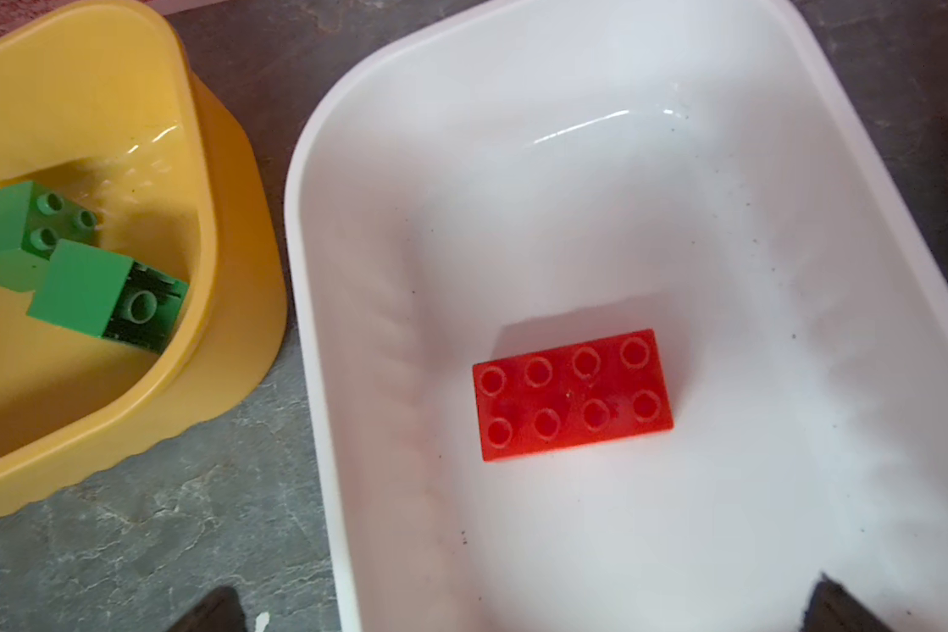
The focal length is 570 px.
The gripper backs away from the red lego at (572, 395) by moving to the left.
For the red lego at (572, 395) versus the white plastic tub at (595, 162) in the camera frame, the vertical direction is down.
In the image, the sideways direction toward the white plastic tub at (595, 162) for the gripper is right.
